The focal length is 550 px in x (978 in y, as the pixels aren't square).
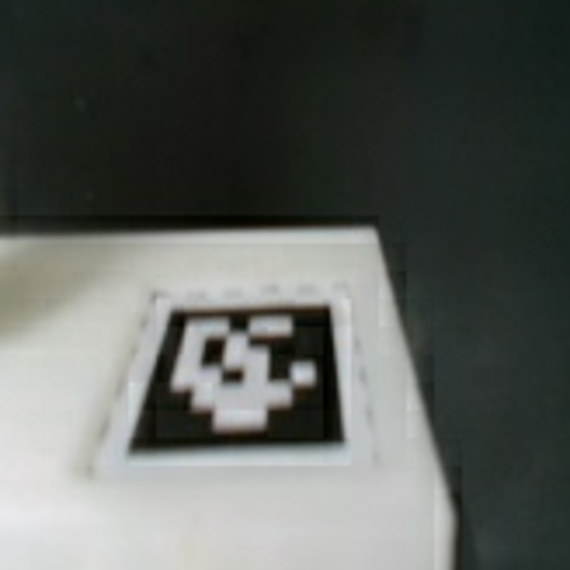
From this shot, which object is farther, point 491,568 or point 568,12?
point 491,568

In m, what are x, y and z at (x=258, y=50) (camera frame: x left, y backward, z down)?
(0.006, -0.128, -0.031)

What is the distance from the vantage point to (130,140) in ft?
0.438

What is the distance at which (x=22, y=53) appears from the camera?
0.129 m

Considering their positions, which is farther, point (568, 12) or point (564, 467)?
point (564, 467)

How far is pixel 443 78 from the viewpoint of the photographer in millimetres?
129

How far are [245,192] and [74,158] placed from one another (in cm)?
4.1

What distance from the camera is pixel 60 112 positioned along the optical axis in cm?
13.2

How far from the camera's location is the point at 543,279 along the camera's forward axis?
0.461 ft

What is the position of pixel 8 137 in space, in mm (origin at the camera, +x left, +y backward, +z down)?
(66, -134, -20)

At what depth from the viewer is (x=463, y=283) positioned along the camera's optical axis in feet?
0.463

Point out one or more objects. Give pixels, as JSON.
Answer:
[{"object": "tray", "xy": [116, 516]}]

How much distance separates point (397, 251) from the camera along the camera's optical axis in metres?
0.139

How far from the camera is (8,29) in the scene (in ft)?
0.419

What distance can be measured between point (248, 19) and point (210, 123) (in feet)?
0.056

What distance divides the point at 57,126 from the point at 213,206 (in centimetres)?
3.8
